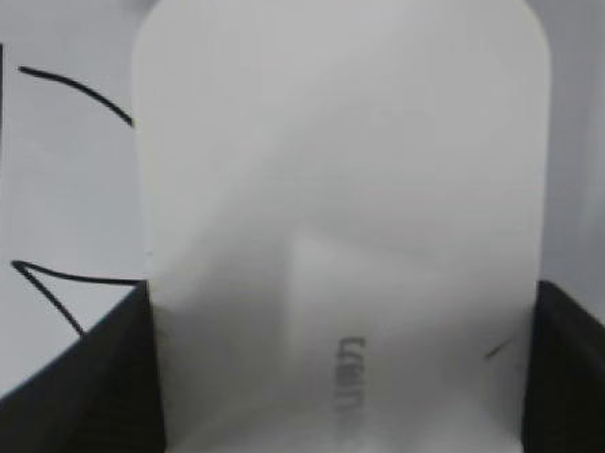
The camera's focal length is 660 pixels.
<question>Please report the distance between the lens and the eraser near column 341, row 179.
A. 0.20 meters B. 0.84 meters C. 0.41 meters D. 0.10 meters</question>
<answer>D.</answer>
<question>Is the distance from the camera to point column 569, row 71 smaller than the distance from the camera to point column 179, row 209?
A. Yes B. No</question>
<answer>B.</answer>
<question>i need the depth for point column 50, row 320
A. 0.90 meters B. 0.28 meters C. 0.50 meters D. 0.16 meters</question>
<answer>D.</answer>
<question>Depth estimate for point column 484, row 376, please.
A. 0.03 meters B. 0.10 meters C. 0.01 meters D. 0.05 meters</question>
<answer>B.</answer>
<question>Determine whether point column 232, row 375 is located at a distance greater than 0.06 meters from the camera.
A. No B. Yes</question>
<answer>B.</answer>
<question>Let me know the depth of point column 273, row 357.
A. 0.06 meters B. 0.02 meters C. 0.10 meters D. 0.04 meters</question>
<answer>C.</answer>
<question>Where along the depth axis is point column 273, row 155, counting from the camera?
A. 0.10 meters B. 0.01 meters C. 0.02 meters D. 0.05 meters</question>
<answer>A.</answer>
